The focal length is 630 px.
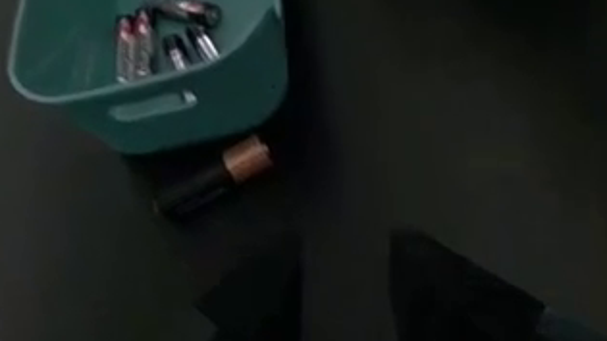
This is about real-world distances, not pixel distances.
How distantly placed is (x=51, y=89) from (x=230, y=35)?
85 mm

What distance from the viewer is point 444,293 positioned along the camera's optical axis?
0.259 ft

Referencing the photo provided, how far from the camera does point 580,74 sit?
0.240m

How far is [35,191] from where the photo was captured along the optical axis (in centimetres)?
28.2

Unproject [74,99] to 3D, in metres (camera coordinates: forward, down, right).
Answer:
(0.218, -0.025, -0.081)

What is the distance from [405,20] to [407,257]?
0.649 feet

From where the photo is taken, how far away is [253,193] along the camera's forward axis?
253 mm

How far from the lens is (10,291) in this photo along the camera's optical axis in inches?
10.25

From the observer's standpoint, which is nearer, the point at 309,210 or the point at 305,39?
the point at 309,210

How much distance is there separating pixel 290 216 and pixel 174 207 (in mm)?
49

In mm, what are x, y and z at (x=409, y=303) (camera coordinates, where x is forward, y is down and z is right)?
(93, 20, 16)

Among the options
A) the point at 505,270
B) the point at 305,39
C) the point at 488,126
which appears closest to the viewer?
the point at 505,270

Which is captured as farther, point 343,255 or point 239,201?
point 239,201

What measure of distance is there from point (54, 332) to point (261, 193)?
0.098m

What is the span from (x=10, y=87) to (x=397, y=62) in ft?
0.662

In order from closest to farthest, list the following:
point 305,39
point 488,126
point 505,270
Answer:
1. point 505,270
2. point 488,126
3. point 305,39

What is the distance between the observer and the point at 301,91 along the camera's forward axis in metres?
0.270

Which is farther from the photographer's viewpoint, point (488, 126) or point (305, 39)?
point (305, 39)

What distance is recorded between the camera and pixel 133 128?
24.2 centimetres

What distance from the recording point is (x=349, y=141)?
0.252m

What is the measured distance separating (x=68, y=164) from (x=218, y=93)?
98 mm

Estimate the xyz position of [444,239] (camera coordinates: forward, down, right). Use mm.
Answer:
(224, 24, 50)

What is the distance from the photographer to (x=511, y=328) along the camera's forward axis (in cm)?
6.9
